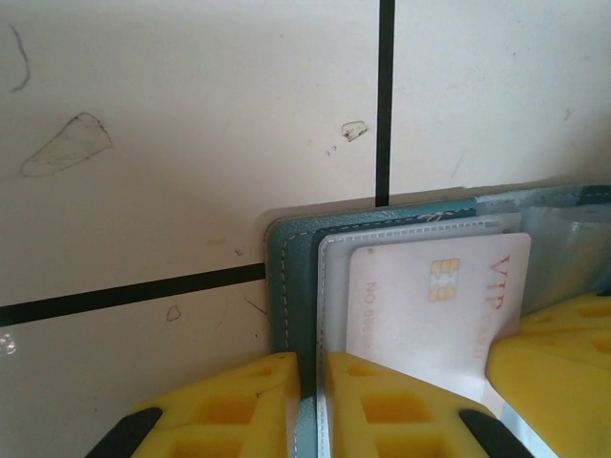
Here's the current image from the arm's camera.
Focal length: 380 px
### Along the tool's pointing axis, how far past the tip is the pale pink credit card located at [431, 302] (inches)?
0.5 in

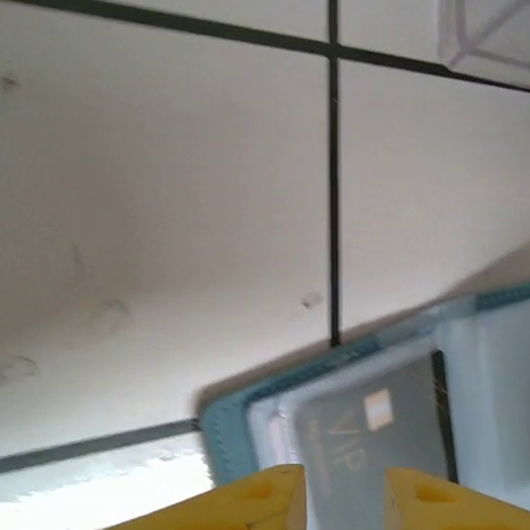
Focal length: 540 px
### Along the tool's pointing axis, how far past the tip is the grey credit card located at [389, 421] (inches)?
2.5 in

